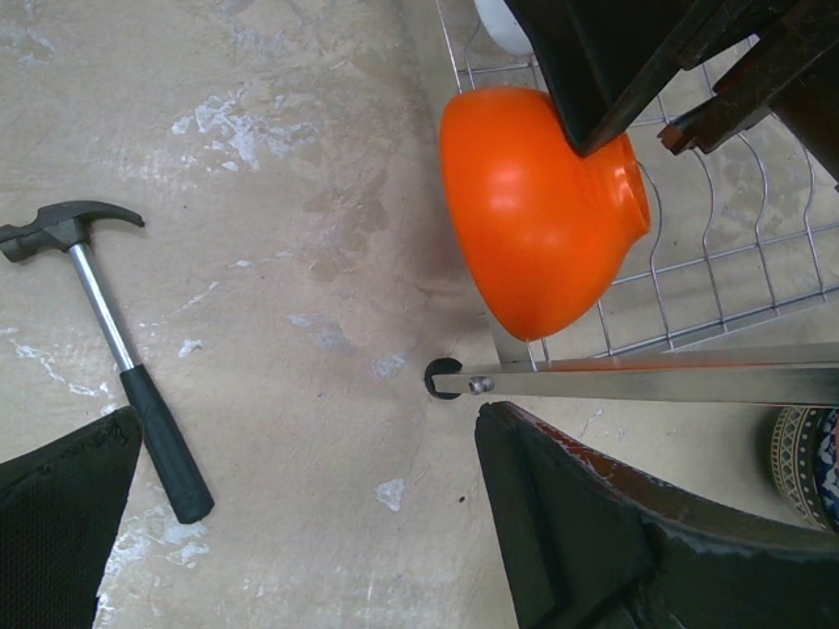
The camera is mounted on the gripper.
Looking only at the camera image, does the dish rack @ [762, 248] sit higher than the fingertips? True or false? True
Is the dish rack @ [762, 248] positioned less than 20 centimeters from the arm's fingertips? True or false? False
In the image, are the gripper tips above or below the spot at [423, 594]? Above
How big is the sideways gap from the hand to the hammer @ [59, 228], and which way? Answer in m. Left: 0.128 meters
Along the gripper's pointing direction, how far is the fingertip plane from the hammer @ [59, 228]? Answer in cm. Roughly 12.8 centimeters
